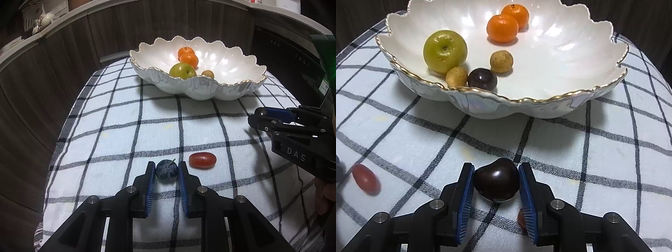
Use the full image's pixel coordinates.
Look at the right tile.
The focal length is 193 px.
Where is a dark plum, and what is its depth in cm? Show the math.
Pixel: (482, 79)
Edge pixels: (468, 76), (497, 81)
Apparent size = √((497 − 468)² + (81 − 76)²) = 29 px
Real size ≈ 2.7 cm
Distance from the camera = focal length × real size ÷ apparent size = 193 × 2.7 ÷ 29 = 18.0 cm
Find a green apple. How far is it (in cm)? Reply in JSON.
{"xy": [445, 52], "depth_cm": 17.4}
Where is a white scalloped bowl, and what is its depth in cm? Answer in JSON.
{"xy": [555, 101], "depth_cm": 11.1}
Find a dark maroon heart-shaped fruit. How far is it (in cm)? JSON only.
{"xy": [496, 179], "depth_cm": 10.5}
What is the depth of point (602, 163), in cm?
14.8
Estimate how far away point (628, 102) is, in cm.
19.9
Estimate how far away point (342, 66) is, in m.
0.22
